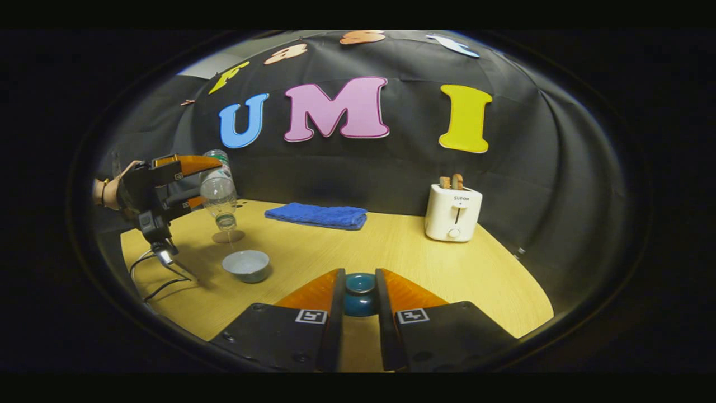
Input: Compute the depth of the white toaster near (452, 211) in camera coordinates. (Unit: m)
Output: 0.380 meters.
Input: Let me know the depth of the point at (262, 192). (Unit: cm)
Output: 73.4 centimeters.
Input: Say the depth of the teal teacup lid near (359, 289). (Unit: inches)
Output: 4.6 inches.
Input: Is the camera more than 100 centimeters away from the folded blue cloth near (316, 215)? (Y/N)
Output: N.
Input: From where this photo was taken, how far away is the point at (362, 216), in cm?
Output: 58.0 centimeters.
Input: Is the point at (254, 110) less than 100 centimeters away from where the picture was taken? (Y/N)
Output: Y.
